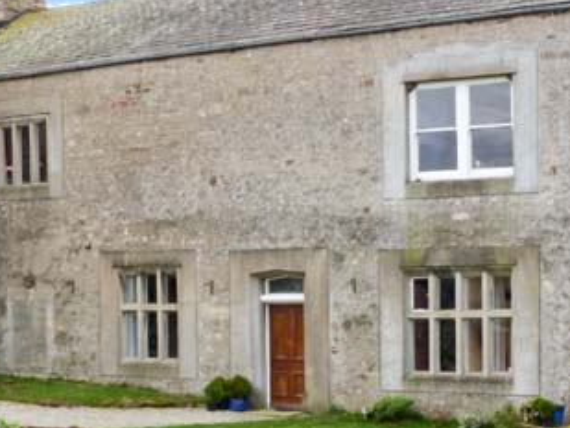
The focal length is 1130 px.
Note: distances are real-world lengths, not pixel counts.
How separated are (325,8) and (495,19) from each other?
379cm

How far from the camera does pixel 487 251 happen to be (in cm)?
1854

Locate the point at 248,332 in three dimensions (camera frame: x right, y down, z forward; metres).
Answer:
(-0.68, 2.21, 21.06)

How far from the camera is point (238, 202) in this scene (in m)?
21.3

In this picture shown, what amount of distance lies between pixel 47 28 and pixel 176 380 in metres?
9.09

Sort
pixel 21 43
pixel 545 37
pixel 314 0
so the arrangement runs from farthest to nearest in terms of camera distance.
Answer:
pixel 21 43 > pixel 314 0 > pixel 545 37

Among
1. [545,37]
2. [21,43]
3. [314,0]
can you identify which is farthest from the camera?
[21,43]

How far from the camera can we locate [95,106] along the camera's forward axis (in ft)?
76.3

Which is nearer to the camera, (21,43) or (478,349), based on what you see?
(478,349)

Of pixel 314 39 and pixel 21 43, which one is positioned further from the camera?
pixel 21 43

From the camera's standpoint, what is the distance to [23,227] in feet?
79.9

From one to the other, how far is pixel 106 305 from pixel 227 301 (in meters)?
2.97

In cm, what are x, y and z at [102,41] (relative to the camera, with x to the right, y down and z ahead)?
(-381, -360, 2402)

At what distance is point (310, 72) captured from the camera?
20485mm

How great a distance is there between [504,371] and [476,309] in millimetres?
1154

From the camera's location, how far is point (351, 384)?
1983cm

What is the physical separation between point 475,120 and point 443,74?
37.1 inches

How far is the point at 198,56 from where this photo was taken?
71.6ft

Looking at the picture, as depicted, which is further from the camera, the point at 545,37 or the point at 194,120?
the point at 194,120

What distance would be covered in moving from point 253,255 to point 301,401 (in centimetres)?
282

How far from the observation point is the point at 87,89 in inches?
921

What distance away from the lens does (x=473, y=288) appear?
19.0m

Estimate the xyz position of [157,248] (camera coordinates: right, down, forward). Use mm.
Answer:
(-2483, 670, 22325)
